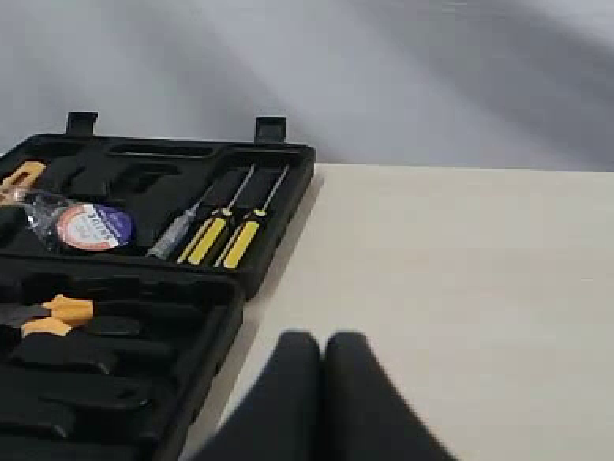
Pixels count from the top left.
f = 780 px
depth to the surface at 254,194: 615 mm.
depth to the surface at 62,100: 1030 mm.
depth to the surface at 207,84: 988 mm.
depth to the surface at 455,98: 927 mm.
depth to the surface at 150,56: 983 mm.
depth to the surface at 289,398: 94 mm.
